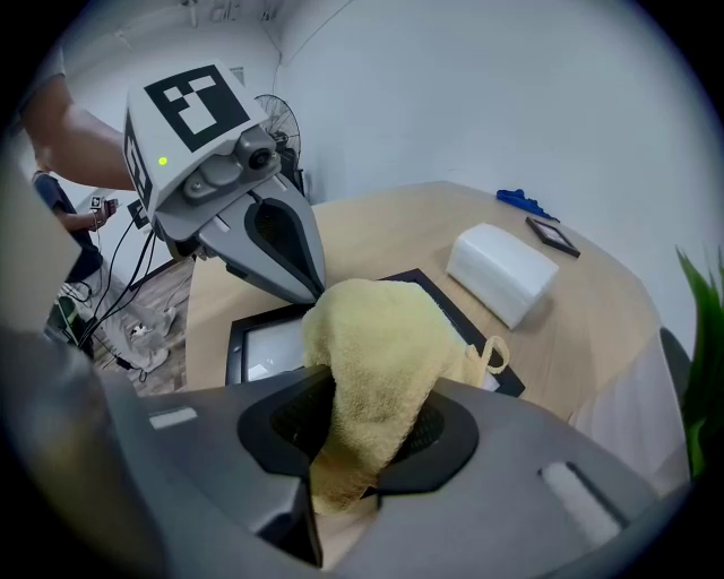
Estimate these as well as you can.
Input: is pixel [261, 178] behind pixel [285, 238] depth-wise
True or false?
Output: false
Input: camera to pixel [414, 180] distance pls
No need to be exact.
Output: 892 millimeters
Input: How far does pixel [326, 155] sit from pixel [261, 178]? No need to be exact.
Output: 1776 millimeters
